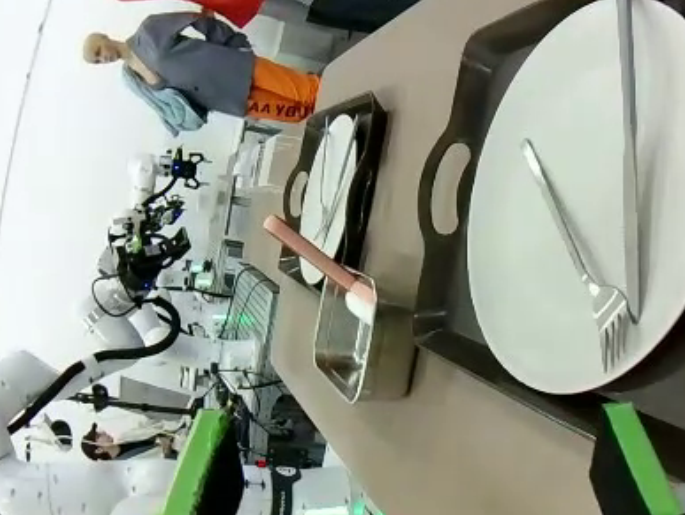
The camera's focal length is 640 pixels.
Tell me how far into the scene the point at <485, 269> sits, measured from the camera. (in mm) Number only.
488
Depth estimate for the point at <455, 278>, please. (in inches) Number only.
22.4
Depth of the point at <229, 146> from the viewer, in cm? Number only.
460.8
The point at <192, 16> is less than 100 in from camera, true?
No.
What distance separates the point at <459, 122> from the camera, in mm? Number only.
576
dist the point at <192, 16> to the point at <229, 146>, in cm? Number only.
139.5
